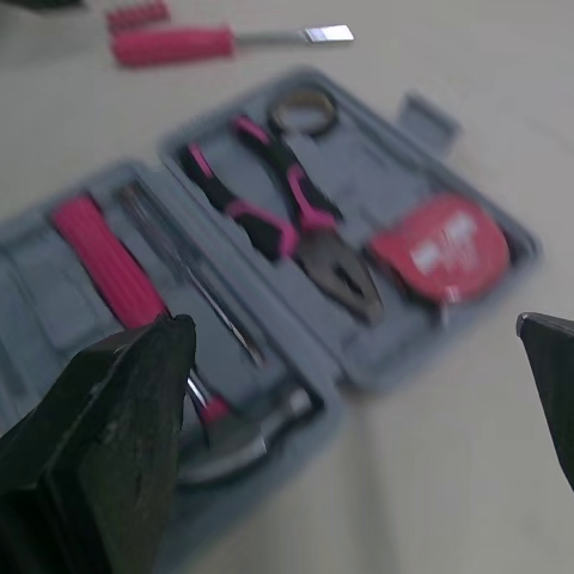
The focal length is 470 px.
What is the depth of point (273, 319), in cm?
21.2
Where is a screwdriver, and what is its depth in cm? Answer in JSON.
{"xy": [176, 44], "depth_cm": 33.1}
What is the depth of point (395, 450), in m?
0.196
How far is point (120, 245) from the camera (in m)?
0.241
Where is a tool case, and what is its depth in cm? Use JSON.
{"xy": [25, 305], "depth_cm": 23.1}
